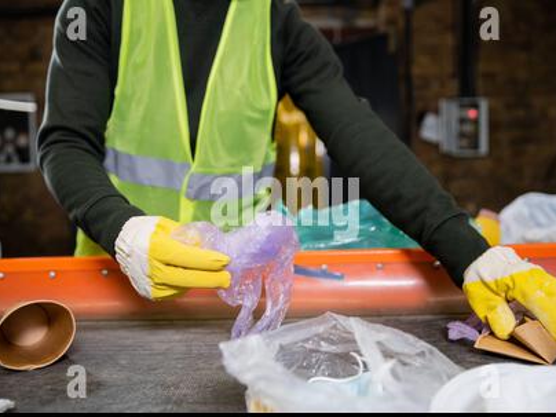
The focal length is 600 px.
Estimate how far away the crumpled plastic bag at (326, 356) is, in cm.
79.0
